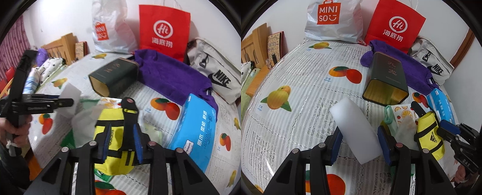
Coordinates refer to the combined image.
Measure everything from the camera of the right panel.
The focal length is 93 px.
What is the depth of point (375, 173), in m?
0.119
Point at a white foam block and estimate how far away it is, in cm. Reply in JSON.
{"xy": [354, 128], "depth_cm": 9.8}
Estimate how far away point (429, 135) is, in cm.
12.9
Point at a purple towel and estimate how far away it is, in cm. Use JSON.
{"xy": [411, 67], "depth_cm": 36.0}
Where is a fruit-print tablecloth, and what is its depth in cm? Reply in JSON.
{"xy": [301, 78], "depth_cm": 17.7}
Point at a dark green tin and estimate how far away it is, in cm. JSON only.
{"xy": [385, 81], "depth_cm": 14.7}
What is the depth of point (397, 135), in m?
0.138
